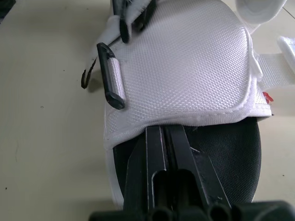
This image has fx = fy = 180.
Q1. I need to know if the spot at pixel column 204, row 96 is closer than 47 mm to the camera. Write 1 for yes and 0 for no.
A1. 0

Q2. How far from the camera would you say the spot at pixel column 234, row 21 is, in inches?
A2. approx. 4.8 in

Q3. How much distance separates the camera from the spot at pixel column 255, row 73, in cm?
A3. approx. 10.6 cm

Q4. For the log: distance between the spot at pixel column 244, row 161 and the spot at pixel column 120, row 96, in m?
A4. approx. 0.080 m

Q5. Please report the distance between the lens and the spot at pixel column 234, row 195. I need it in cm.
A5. approx. 9.2 cm

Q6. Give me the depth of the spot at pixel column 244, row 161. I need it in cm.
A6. approx. 10.3 cm

